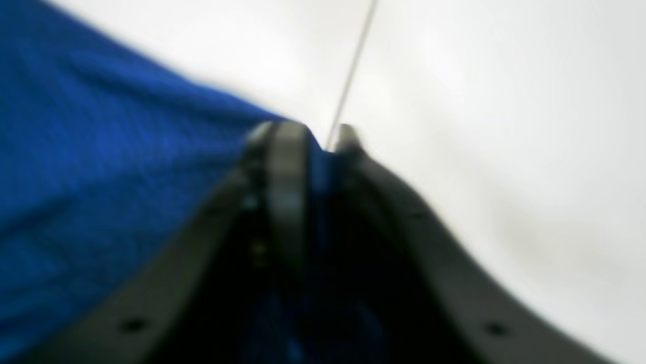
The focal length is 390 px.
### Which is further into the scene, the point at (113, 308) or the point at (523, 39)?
the point at (523, 39)

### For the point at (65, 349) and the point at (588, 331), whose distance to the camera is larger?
the point at (588, 331)

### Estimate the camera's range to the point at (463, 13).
11.9 cm

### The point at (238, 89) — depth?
11.7 cm

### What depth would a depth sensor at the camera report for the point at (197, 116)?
11.3 cm

